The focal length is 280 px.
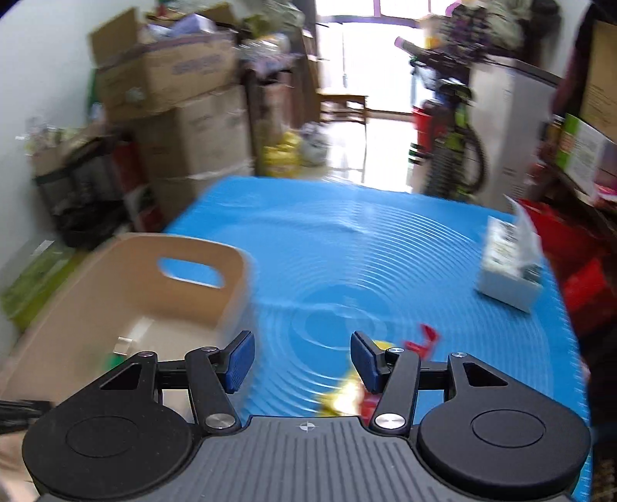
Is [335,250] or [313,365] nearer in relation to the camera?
[313,365]

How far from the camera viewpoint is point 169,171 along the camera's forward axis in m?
0.877

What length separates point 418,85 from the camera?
2.295 meters

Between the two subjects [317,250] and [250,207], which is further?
[250,207]

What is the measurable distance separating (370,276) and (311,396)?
0.181 metres

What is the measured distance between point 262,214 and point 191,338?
10.58 inches

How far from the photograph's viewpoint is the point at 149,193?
98.9 cm

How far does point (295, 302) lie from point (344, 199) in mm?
258

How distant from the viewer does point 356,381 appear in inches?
9.61

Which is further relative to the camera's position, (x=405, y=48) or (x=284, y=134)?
(x=284, y=134)

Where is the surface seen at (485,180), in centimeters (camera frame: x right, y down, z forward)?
(88.0, -45.1, 117.1)

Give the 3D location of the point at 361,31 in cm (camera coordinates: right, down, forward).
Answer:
(54.2, -234.9, 205.5)

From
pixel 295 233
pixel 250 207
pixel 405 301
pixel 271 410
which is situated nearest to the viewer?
pixel 271 410

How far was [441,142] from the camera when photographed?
2.644 ft

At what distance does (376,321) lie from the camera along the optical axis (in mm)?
325

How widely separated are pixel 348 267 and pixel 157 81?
735mm

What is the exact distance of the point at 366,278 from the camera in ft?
1.232

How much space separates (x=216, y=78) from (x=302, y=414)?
3.437 feet

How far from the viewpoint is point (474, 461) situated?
0.039 meters

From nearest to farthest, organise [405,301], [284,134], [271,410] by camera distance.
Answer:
[271,410] → [405,301] → [284,134]

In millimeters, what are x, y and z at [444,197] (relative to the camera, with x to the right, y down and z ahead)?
(304, -163, 570)

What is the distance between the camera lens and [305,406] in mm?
257

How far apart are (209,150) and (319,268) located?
750 mm
